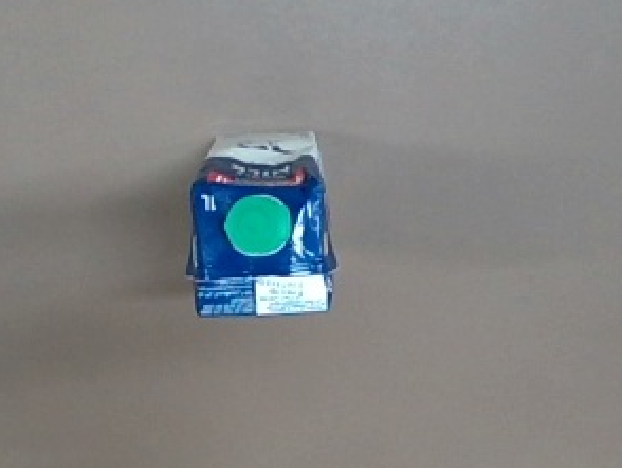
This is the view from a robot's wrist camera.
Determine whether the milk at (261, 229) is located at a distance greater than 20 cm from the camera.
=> Yes.
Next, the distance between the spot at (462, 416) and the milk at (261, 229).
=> About 32.3 cm.
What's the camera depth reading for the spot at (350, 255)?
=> About 64.0 cm.
